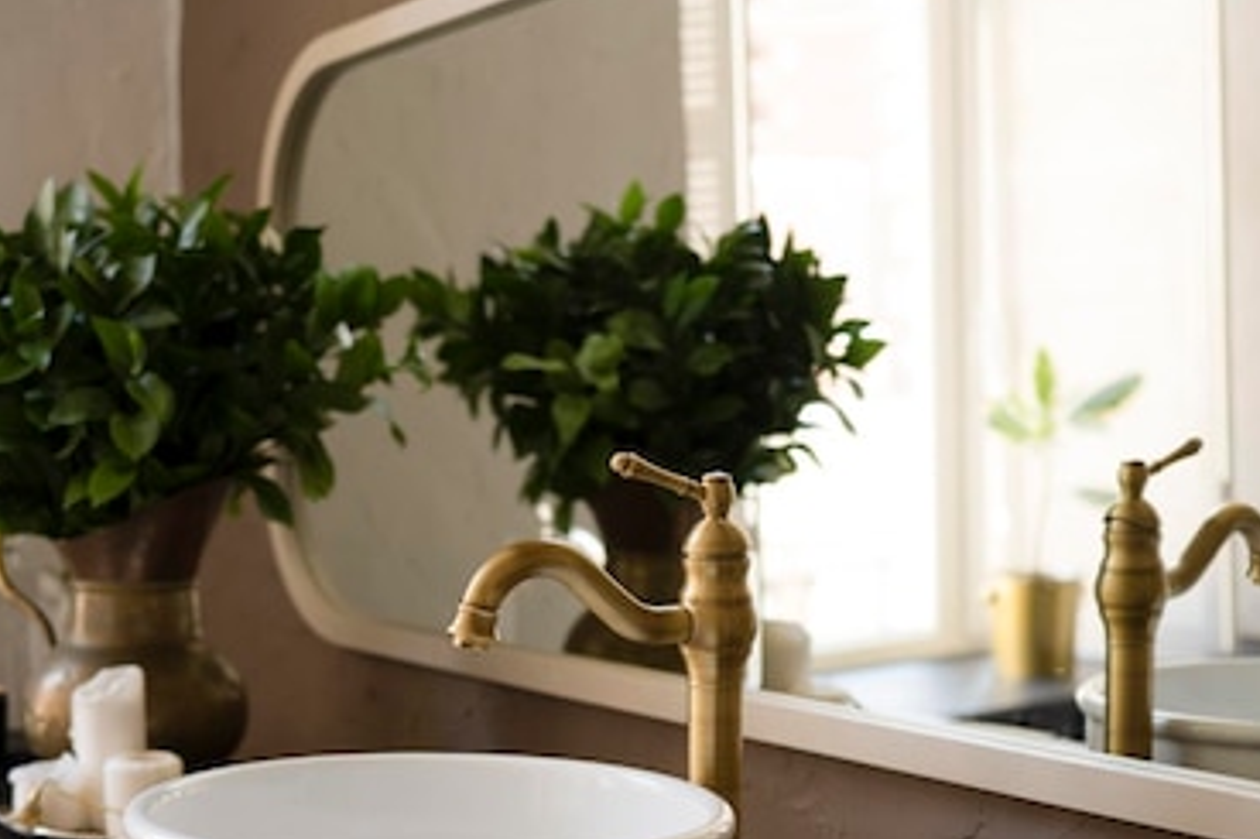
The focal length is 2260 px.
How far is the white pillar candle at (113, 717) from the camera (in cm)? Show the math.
Edge pixels: (97, 671), (97, 770)
Actual span ≈ 7.3 cm
Span in the image = 770 − 671 = 99 px
Depth = focal length × actual span / span in the image = 2260 × 7.3 / 99 = 166.6 cm
